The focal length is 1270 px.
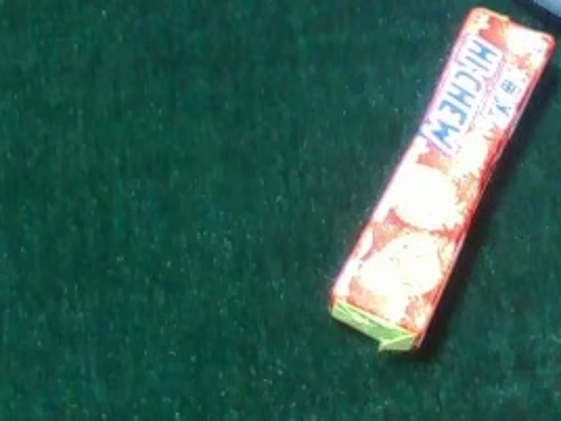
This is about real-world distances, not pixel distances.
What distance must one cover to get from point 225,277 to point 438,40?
123 millimetres

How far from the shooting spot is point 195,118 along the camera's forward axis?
1.426ft

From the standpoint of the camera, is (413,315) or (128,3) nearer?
(413,315)

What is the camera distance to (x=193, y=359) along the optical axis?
1.279ft

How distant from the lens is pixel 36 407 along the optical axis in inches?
14.89

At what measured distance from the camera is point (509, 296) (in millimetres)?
410

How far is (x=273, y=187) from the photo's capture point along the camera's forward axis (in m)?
0.42

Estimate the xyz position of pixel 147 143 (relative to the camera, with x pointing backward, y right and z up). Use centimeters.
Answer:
(-42.8, -4.5, 2.3)

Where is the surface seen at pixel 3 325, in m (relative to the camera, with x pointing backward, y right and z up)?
(-0.390, -0.086, -0.036)

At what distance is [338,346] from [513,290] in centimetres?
6.0

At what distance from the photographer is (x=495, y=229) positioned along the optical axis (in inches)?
16.63

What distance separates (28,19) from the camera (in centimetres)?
45.2

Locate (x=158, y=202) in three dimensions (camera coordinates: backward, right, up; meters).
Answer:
(-0.417, -0.040, 0.003)

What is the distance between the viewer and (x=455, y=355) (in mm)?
398

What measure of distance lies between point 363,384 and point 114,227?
94mm

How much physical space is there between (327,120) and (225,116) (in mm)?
35

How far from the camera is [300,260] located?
0.41 metres

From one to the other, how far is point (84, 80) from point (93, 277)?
78 mm

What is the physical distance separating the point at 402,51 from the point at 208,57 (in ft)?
0.23

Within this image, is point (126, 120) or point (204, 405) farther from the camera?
point (126, 120)

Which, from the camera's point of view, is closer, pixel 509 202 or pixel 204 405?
pixel 204 405
